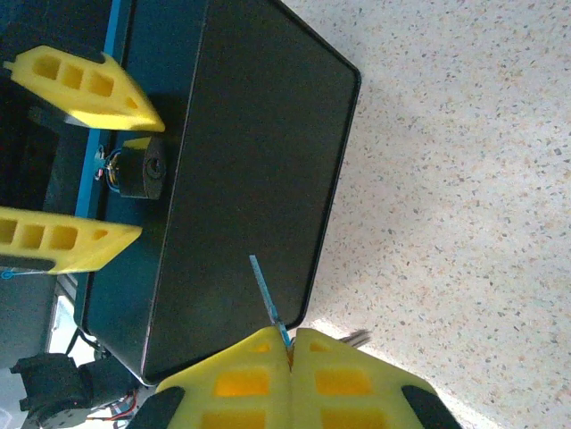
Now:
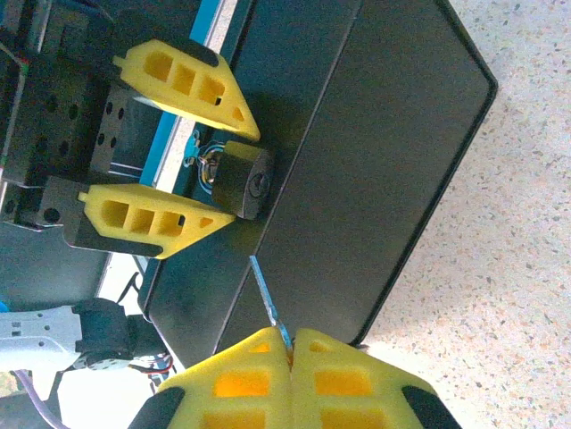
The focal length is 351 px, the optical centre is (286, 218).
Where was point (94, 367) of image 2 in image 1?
[48, 425]
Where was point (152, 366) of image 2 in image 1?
[114, 412]
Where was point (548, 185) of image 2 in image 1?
[413, 142]
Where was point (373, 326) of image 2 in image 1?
[310, 302]
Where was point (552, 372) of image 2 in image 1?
[450, 291]
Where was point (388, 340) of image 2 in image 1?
[325, 310]
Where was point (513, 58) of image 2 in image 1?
[367, 49]
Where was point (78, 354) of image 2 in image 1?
[25, 413]
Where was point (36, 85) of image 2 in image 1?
out of view
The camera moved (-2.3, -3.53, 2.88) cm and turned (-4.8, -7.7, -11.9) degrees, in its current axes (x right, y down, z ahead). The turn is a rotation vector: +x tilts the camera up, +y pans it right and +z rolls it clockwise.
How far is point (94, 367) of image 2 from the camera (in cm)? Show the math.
In image 1: (48, 425)
Lens distortion: small
Without the rotation = (48, 425) rotated by (4.8, 7.7, 11.9) degrees = (89, 331)
Parallax in y = 331 - 367 = -36 px
Pixels from centre = 331 - 218 = 113 px
Depth = (focal length · move down - pixels from centre · move ahead) / parallax = (351 · (-3.53) - 113 · 2.88) / (-36) = (-1239.03 - 325.44) / (-36) = -1564.47 / (-36) = 43.5 cm
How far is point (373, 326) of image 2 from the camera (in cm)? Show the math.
In image 1: (310, 302)
Lens distortion: small
Without the rotation = (310, 302) rotated by (4.8, 7.7, 11.9) degrees = (342, 281)
Parallax in y = 281 - 326 = -45 px
Pixels from centre = 281 - 218 = 63 px
Depth = (focal length · move down - pixels from centre · move ahead) / parallax = (351 · (-3.53) - 63 · 2.88) / (-45) = (-1239.03 - 181.44) / (-45) = -1420.47 / (-45) = 31.6 cm
